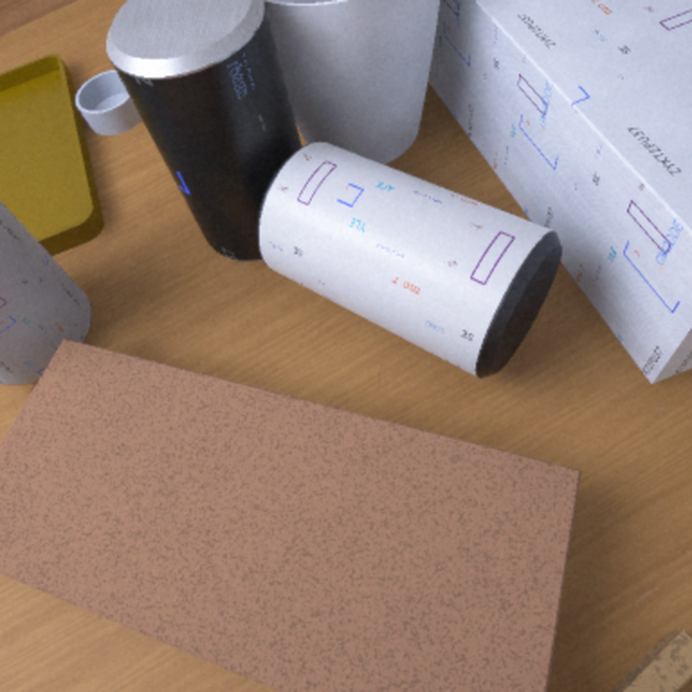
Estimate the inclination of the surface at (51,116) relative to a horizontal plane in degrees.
0°

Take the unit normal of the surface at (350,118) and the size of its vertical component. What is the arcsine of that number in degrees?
9°

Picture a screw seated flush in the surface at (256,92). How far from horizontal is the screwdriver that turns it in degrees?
0°

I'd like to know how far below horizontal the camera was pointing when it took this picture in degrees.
60°

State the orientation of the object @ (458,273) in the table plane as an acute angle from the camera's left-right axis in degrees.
35°

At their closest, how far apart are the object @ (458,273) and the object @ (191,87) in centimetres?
0.5cm

